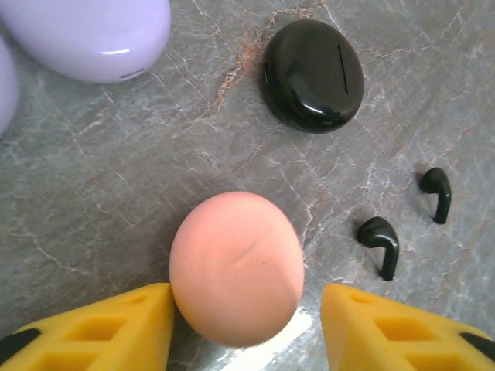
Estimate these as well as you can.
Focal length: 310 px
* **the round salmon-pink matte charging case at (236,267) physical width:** 4.6cm
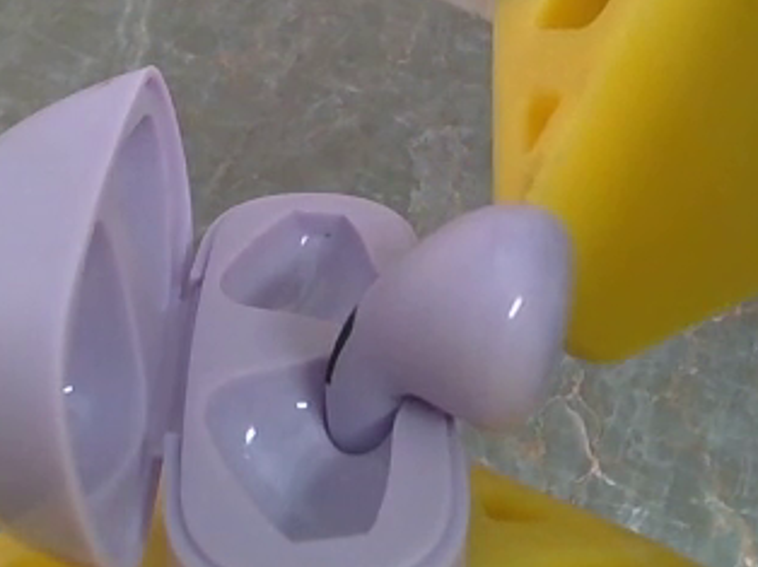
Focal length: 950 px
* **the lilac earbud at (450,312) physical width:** 1.5cm
